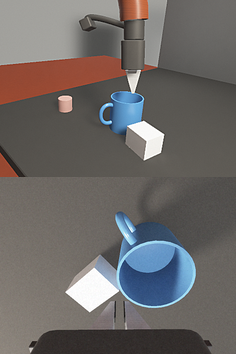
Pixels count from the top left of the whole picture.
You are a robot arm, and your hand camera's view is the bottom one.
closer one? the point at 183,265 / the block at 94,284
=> The nearer one is the point at 183,265.
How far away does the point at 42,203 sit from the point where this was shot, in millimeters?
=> I'd estimate 255 millimeters.
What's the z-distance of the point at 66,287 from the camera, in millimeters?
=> The camera is 324 millimeters from the point at 66,287.
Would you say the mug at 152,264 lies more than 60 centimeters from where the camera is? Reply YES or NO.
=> NO
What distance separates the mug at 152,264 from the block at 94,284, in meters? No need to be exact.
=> ~0.11 meters
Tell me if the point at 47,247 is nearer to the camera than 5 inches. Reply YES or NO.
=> NO
